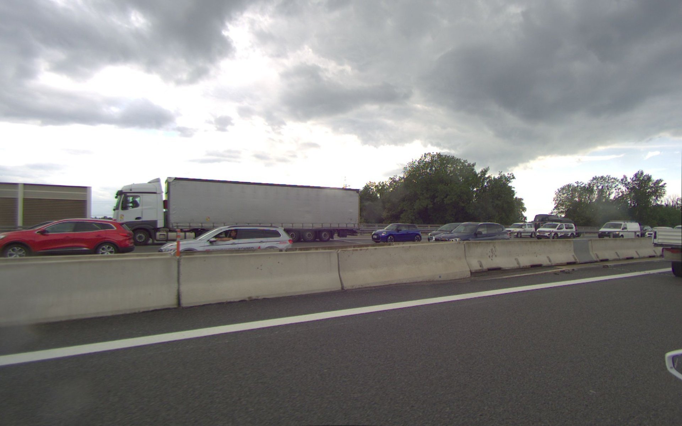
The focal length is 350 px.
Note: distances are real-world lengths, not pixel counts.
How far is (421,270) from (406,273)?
51 cm

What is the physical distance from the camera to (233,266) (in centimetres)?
634

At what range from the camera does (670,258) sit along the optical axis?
8260mm

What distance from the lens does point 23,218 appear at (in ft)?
83.1

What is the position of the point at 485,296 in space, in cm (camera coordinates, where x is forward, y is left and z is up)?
(670, -271, -150)

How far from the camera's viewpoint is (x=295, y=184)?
2512cm

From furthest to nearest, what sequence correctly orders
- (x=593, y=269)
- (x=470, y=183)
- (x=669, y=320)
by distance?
(x=470, y=183), (x=593, y=269), (x=669, y=320)

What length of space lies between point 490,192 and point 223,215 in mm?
63169

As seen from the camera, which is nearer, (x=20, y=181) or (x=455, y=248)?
(x=455, y=248)

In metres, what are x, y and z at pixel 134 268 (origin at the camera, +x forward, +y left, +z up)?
(5.55, 3.33, -0.81)

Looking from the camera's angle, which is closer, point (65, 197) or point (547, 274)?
point (547, 274)

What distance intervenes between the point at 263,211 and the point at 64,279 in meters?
19.0

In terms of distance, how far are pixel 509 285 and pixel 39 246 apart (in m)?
15.6

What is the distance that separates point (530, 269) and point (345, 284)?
19.6ft

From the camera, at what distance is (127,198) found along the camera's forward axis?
20083 mm

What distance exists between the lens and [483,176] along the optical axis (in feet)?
261

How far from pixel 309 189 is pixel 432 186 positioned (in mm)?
57814

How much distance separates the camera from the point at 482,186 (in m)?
75.1

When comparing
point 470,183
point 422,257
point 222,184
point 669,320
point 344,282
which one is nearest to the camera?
point 669,320

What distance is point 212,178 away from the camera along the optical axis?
22261 millimetres

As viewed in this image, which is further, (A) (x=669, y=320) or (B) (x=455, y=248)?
(B) (x=455, y=248)

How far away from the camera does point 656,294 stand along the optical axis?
734 centimetres

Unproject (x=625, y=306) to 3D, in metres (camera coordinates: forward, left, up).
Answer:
(6.14, -4.95, -1.53)
